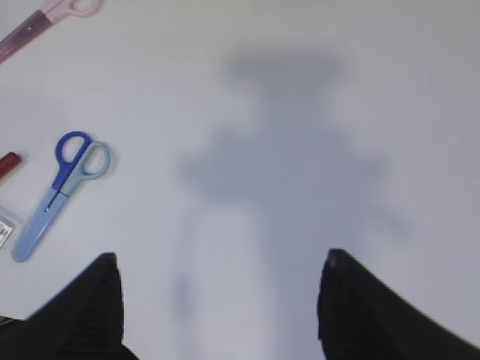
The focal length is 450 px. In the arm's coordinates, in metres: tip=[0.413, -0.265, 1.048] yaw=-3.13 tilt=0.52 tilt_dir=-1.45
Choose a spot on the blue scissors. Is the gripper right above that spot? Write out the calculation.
Blue scissors: at (73, 172)
Spot straight below the gripper: (230, 228)
Offset right in the image ≈ -0.138 m
Offset up in the image ≈ 0.049 m
Image right, in the arm's axes = (cos(yaw), sin(yaw)) = (cos(-3.13), sin(-3.13)) = (-1.000, -0.012)
Image up, in the arm's axes = (-sin(yaw), cos(yaw)) = (0.012, -1.000)
Move = offset right × image right + offset up × image up = -0.138 × (-1.000, -0.012) + 0.049 × (0.012, -1.000) = (0.139, -0.047) m
New position = tip + move = (0.413, -0.265) + (0.139, -0.047) = (0.552, -0.312) m
Distance to move = √(0.139² + (-0.047)²) = 0.147 m
Lined up (within 0.02 m)? 0.147 ≥ 0.02, so no
